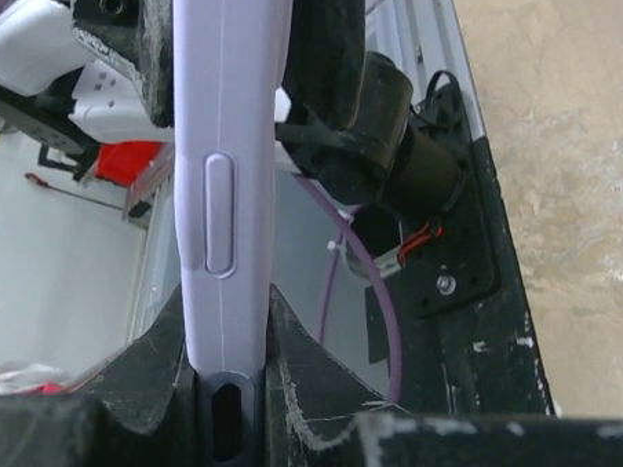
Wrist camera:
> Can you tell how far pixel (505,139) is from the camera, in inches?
18.1 inches or so.
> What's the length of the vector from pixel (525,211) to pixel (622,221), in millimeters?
I'd say 65 millimeters.
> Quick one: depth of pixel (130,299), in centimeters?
Somewhere near 285.5 centimeters.
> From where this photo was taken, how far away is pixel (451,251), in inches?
I'd estimate 17.5 inches.
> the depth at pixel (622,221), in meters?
Somewhere near 0.367 meters.
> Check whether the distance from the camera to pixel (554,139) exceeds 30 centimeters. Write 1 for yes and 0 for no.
1
